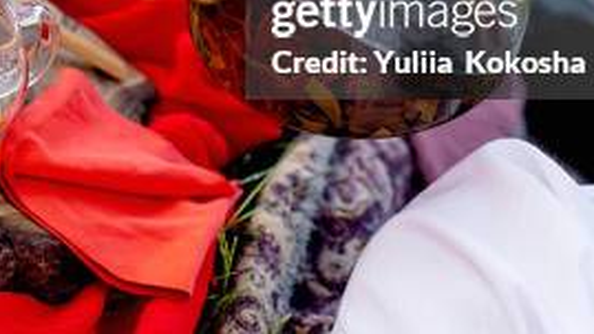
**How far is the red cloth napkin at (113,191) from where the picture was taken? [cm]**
Maybe 91.5 cm.

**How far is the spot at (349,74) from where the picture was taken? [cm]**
Maybe 82.4 cm.

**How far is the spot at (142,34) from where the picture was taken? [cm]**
Maybe 102.0 cm.

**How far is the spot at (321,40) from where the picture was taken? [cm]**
Maybe 81.5 cm.

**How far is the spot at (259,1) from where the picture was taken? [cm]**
Maybe 82.0 cm.

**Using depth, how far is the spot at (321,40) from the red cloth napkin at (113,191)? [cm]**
My estimate is 14.3 cm.

